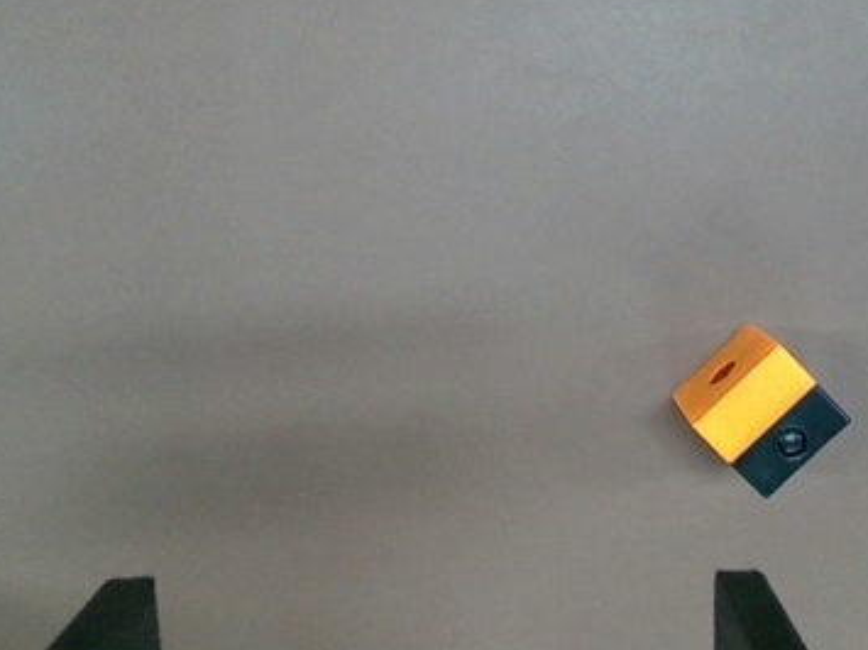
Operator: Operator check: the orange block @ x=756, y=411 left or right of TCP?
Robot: That's right.
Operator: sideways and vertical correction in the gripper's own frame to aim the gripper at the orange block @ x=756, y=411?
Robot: Move the gripper 16.6 cm right and 8.4 cm down.
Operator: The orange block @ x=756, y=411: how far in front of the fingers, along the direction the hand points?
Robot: The orange block @ x=756, y=411 is 38.7 cm ahead.
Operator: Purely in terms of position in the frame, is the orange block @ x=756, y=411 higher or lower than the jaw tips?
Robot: In the frame, the orange block @ x=756, y=411 appears higher than the jaw tips.
